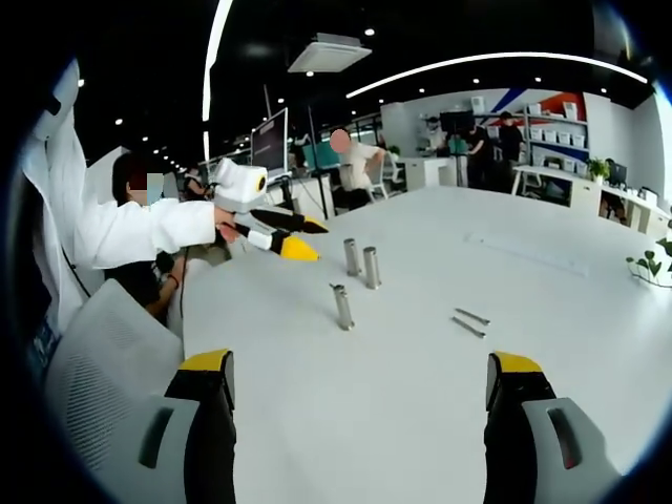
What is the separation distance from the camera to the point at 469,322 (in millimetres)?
241

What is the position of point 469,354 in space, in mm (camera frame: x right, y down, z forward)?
(131, 105, 201)

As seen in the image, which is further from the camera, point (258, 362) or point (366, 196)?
point (366, 196)

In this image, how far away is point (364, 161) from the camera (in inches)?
87.14

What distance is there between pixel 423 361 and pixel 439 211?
55.6 cm

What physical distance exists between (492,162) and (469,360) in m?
4.193

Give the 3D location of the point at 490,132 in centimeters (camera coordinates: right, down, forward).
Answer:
(288.8, -254.6, 335.1)

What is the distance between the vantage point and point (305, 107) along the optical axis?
1.687 metres

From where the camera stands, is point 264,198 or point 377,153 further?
point 377,153

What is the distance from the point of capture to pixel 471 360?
19.3 cm

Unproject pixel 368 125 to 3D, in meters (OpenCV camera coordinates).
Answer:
(0.483, -3.385, 5.001)

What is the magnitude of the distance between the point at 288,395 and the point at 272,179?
644 mm

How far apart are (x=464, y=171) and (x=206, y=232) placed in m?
4.189

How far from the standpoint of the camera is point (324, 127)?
1.780 m

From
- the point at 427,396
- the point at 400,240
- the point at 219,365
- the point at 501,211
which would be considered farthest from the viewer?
the point at 501,211

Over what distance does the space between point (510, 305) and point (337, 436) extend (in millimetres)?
270

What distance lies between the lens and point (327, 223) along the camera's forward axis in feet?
2.302

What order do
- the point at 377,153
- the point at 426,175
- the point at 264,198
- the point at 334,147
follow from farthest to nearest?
the point at 426,175
the point at 377,153
the point at 334,147
the point at 264,198

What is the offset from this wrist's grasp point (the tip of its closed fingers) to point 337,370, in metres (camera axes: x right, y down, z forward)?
(-0.016, 0.059, 0.093)

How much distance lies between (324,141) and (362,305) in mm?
1815

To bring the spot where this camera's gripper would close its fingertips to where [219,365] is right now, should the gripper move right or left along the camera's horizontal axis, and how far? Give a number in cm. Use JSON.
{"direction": "left", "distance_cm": 6.3}

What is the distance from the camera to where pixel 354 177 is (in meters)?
2.246

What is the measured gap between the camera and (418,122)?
4557mm

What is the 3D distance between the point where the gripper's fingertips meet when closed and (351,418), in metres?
0.092

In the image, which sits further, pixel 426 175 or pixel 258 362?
pixel 426 175

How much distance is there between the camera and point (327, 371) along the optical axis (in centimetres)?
21.9

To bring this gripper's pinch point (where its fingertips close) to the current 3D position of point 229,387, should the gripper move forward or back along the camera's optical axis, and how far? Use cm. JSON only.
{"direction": "back", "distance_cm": 4.9}
